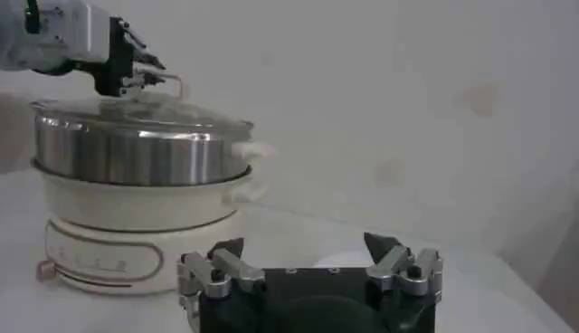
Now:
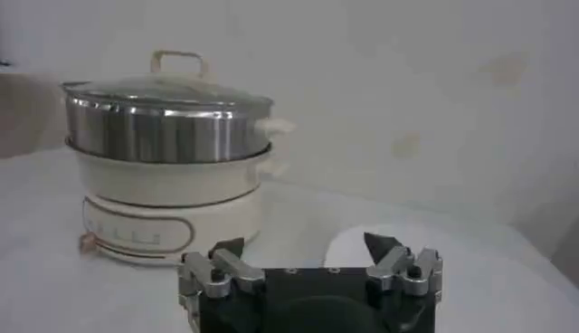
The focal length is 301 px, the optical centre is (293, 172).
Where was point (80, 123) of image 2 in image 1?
[48, 143]
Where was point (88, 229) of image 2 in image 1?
[49, 256]
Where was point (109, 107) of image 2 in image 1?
[79, 126]
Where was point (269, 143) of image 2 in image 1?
[248, 166]
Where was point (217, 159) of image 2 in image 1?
[193, 182]
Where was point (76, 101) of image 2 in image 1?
[45, 120]
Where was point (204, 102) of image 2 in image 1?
[181, 124]
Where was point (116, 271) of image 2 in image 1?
[76, 302]
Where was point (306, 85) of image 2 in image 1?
[291, 112]
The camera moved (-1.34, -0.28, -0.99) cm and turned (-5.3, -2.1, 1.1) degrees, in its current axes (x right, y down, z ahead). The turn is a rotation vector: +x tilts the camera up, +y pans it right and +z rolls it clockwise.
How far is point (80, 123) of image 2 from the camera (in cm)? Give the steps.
Same point in image 1: (48, 143)
Lens distortion: small
Corrected for the turn = (48, 143) rotated by (5.3, 2.1, -1.1) degrees = (62, 120)
Shift in x = 62 - 80 = -18 px
Pixels from centre = 62 - 293 = -231 px
Depth = (focal length * move right - pixels from centre * move ahead) / shift = (301 * (-1.34) - (-231) * (-0.99)) / (-18) = (-403.34 - 228.69) / (-18) = -632.03 / (-18) = 35.1 cm
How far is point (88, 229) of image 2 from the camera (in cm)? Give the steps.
Same point in image 1: (49, 256)
Lens distortion: small
Corrected for the turn = (49, 256) rotated by (5.3, 2.1, -1.1) degrees = (73, 229)
Shift in x = 73 - 88 = -15 px
Pixels from centre = 73 - 293 = -220 px
Depth = (focal length * move right - pixels from centre * move ahead) / shift = (301 * (-1.34) - (-220) * (-0.99)) / (-15) = (-403.34 - 217.8) / (-15) = -621.14 / (-15) = 41.4 cm
